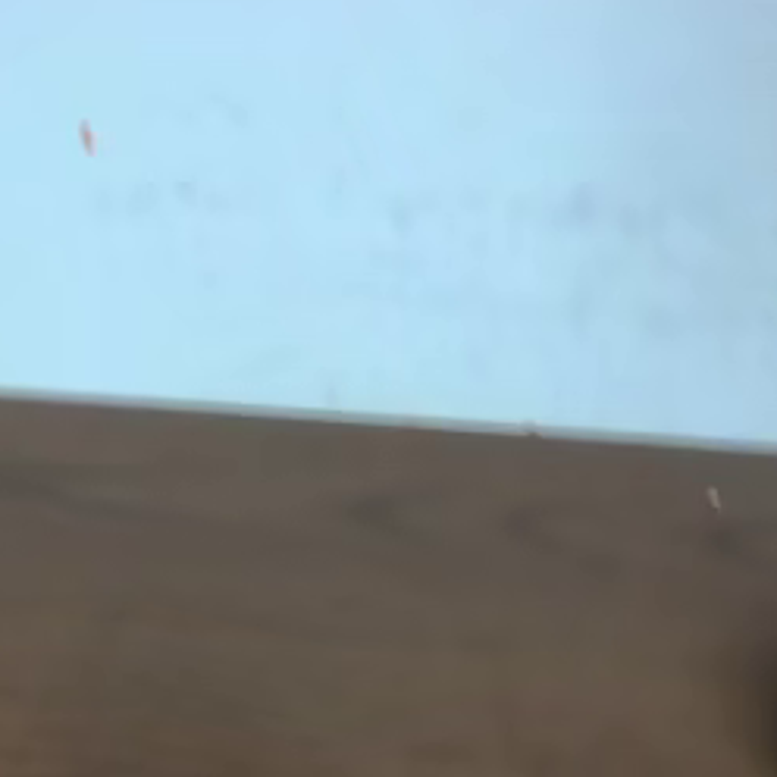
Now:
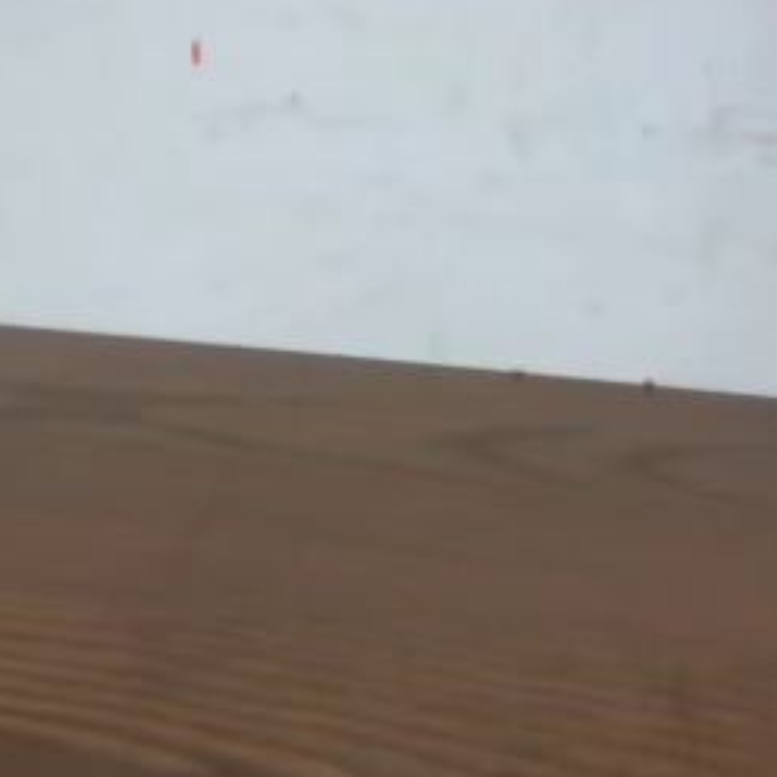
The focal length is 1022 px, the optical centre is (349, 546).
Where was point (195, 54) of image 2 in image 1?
[85, 137]
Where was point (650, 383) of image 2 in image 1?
[531, 426]
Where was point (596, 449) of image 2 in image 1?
[478, 508]
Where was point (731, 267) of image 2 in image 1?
[599, 327]
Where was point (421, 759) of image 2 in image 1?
out of view
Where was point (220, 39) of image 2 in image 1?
[109, 126]
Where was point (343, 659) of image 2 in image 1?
[248, 755]
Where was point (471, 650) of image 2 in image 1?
[361, 737]
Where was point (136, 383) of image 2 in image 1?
[48, 453]
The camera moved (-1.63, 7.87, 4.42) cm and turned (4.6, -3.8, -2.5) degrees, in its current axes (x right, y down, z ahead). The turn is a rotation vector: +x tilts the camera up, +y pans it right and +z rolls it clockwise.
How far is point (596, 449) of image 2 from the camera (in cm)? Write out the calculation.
Match in image 1: (478, 508)
Lens distortion: small
With the camera's turn undone = (478, 508) rotated by (-4.6, 3.8, 2.5) degrees = (547, 597)
Parallax in y = 597 - 449 = 148 px
Pixels from centre = 597 - 546 = 51 px
Depth = (focal length * move down - pixels from centre * move ahead) / parallax = (1022 * 7.87 - 51 * 4.42) / 148 = (8043.14 - 225.42) / 148 = 7817.72 / 148 = 52.8 cm
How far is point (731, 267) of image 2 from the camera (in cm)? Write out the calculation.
Match in image 1: (599, 327)
Lens distortion: small
With the camera's turn undone = (599, 327) rotated by (-4.6, 3.8, 2.5) degrees = (676, 421)
Parallax in y = 421 - 267 = 154 px
Pixels from centre = 421 - 546 = -125 px
Depth = (focal length * move down - pixels from centre * move ahead) / parallax = (1022 * 7.87 - (-125) * 4.42) / 154 = (8043.14 - (-552.5)) / 154 = 8595.64 / 154 = 55.8 cm
